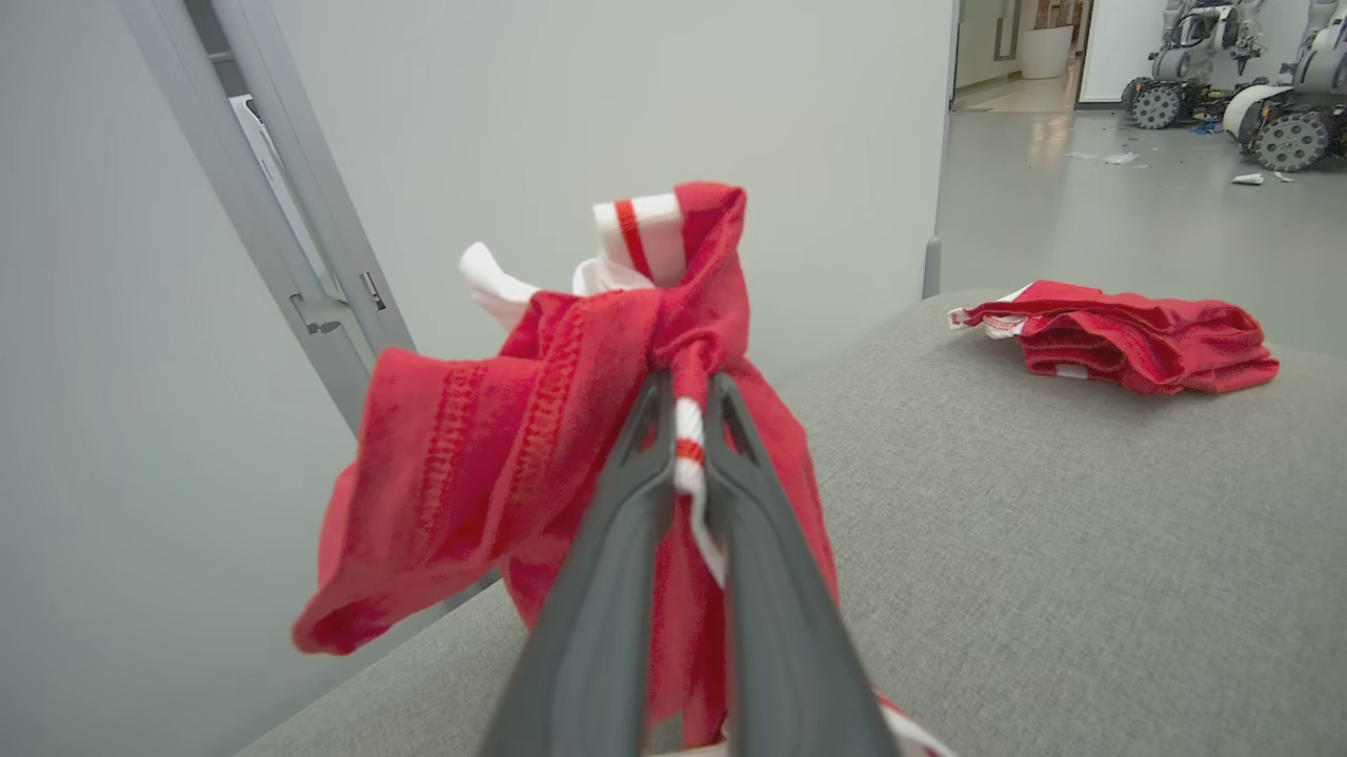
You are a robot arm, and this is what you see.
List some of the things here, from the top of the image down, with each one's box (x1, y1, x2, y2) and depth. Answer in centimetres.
wheeled robot: [1122, 0, 1264, 129]; 238.8 cm
white bin: [1021, 26, 1073, 79]; 342.4 cm

